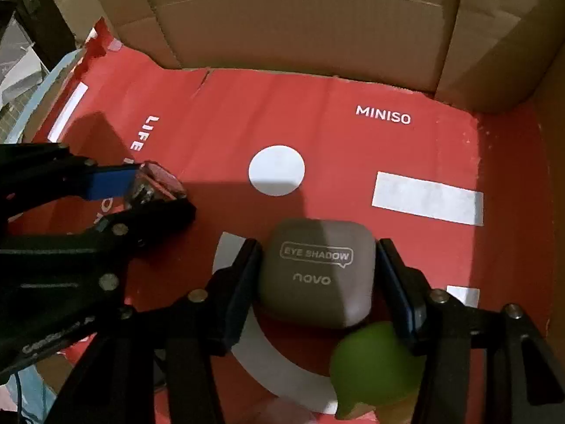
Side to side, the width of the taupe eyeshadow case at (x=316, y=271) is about 4.5 centimetres.
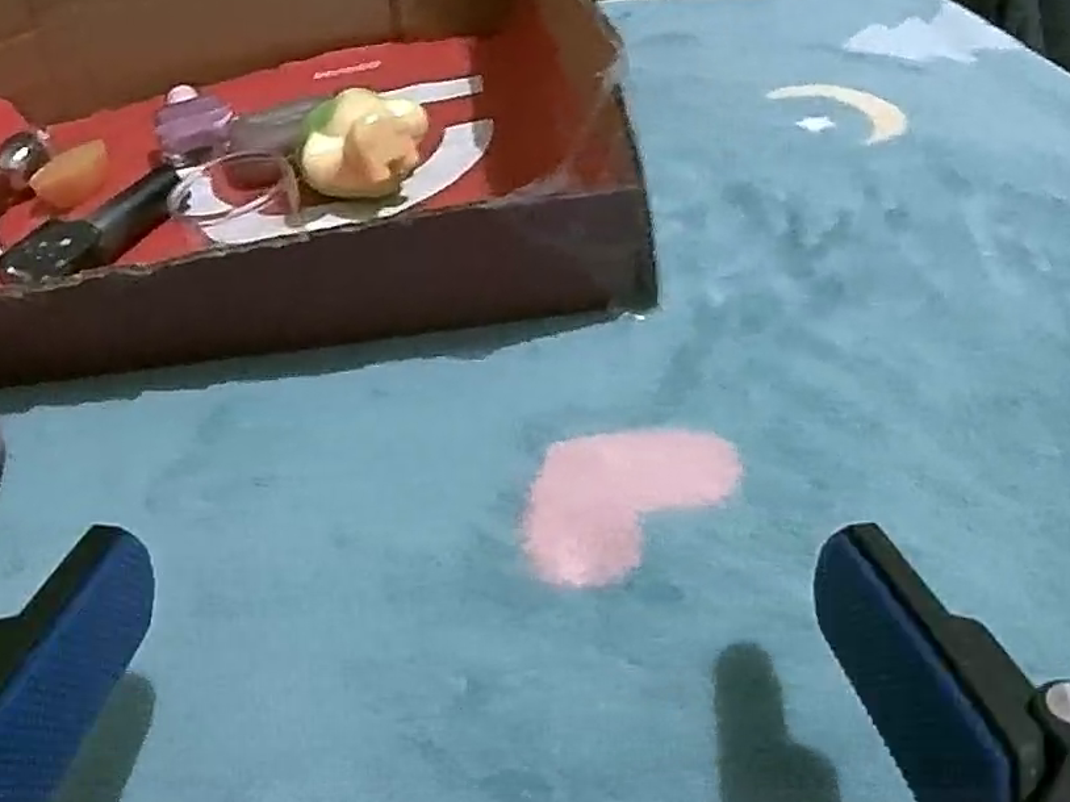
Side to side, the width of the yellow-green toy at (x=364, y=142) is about 3.9 centimetres.
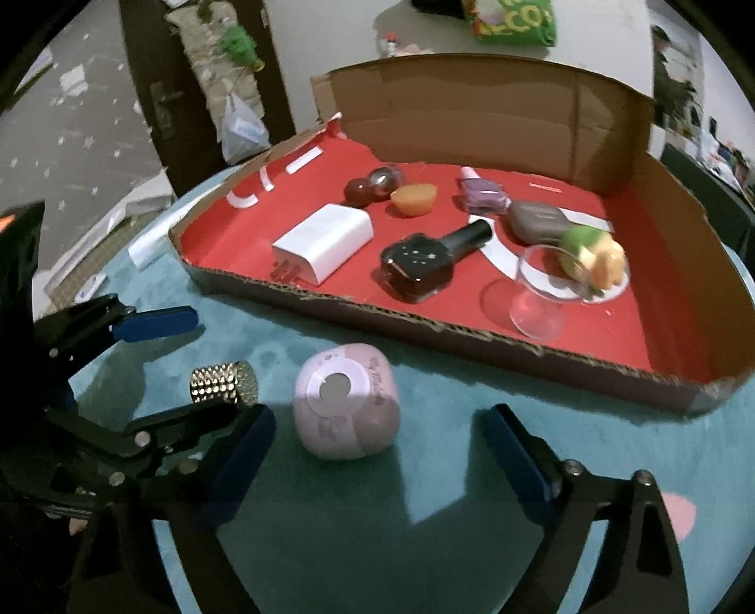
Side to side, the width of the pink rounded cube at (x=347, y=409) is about 4.3 centimetres.
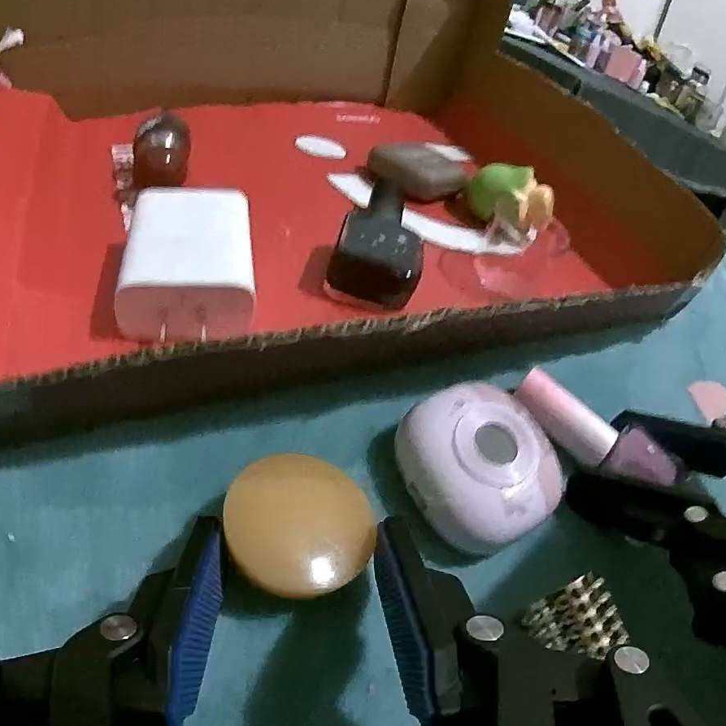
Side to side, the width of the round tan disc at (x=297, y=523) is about 3.7 centimetres.
